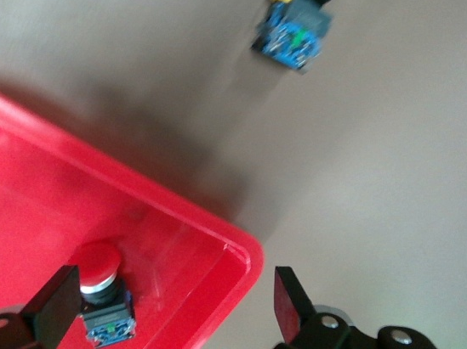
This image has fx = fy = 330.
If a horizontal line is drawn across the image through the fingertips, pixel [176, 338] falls below it.
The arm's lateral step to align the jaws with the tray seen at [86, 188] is 7 centimeters left.
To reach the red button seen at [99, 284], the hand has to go left.
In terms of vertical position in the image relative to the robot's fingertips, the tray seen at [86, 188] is further up.
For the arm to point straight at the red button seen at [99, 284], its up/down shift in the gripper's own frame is 4 centimeters down.
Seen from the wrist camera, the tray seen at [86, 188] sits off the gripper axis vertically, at 3 centimeters up.
